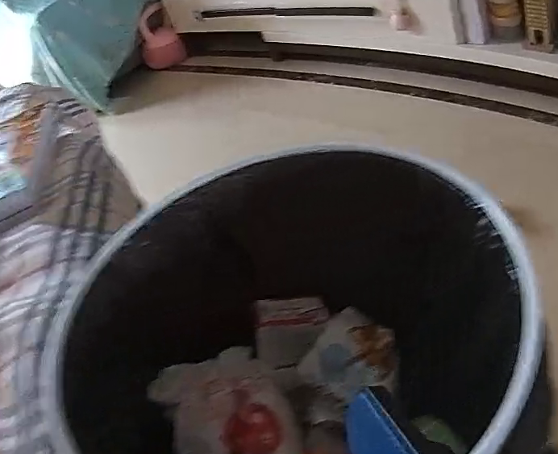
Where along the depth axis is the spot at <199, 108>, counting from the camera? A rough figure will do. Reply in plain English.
From the lens, the spot at <199, 108> is about 1546 mm away.
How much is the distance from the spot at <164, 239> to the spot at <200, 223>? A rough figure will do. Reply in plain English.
The estimated distance from the spot at <200, 223> to the spot at <164, 239> is 22 mm.
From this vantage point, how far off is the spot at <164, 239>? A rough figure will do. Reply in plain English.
The camera depth at the spot at <164, 239> is 258 mm.
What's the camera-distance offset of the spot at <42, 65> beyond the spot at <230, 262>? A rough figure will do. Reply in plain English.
The additional distance from the camera to the spot at <42, 65>, beyond the spot at <230, 262>, is 1317 mm.
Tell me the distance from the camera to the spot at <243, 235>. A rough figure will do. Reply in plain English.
The spot at <243, 235> has a depth from the camera of 280 mm.
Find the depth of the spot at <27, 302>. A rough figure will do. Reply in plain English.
From where the picture was taken, the spot at <27, 302> is about 248 mm away.
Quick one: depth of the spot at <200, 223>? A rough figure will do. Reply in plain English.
Measured from the camera, the spot at <200, 223> is 268 mm away.
